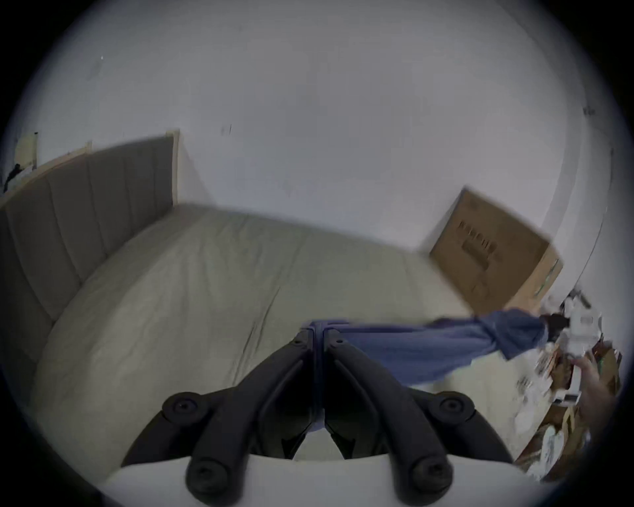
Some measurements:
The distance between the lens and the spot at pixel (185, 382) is 23.3 cm.
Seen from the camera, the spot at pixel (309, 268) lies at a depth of 62.4 cm.
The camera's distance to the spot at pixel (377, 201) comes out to 87.6 cm.
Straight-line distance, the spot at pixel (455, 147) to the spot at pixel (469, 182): 23.9 cm.
